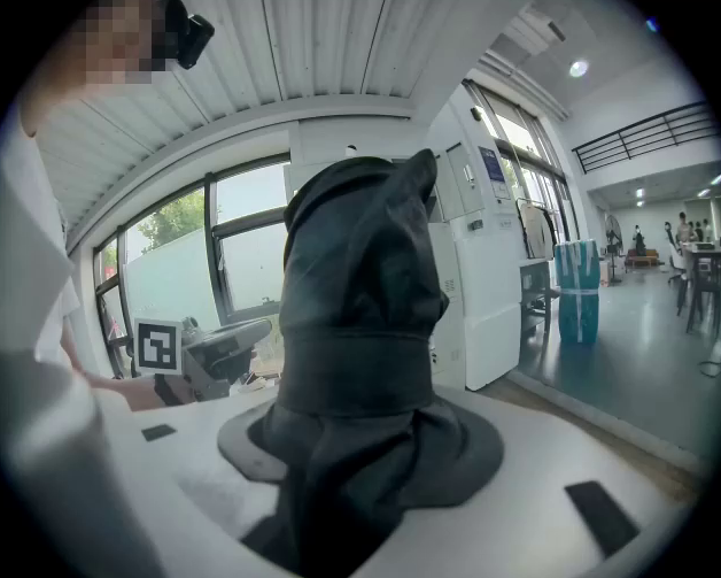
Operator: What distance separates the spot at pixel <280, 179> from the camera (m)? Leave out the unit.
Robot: 1.369
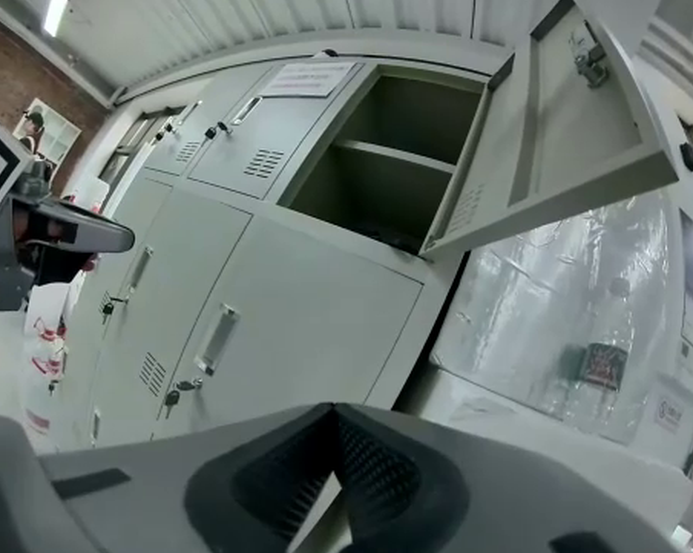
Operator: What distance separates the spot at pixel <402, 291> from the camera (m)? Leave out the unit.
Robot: 0.279
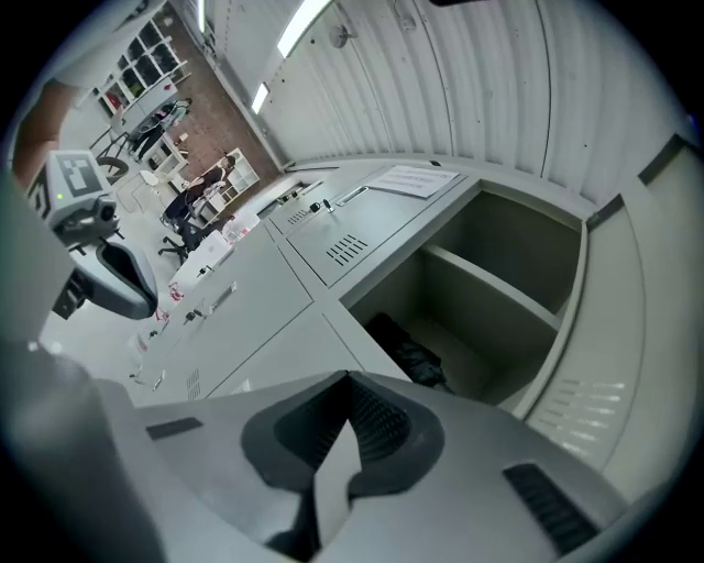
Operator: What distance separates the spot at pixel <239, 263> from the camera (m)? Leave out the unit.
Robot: 0.461
